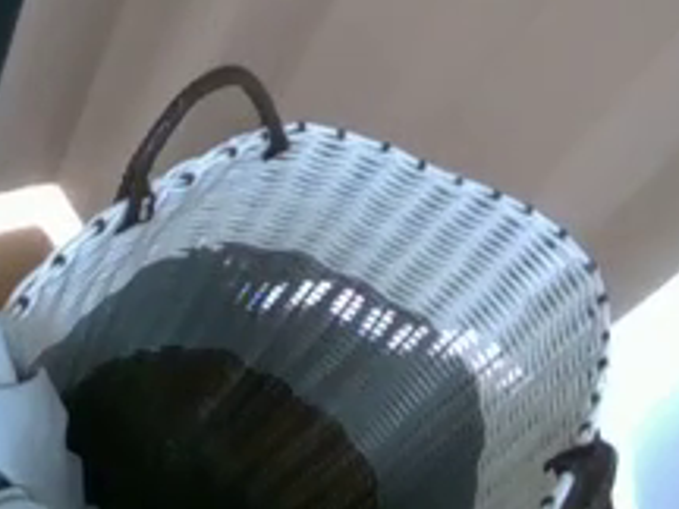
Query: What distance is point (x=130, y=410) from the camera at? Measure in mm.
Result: 905 mm.
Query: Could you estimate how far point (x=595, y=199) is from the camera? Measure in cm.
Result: 109.3 cm.
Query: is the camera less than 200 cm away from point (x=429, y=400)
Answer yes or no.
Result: Yes.
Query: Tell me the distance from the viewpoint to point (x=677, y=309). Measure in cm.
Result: 111.5 cm.
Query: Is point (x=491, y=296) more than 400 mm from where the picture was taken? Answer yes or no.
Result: Yes.
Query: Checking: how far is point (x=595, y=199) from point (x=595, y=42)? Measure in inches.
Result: 8.1 in.
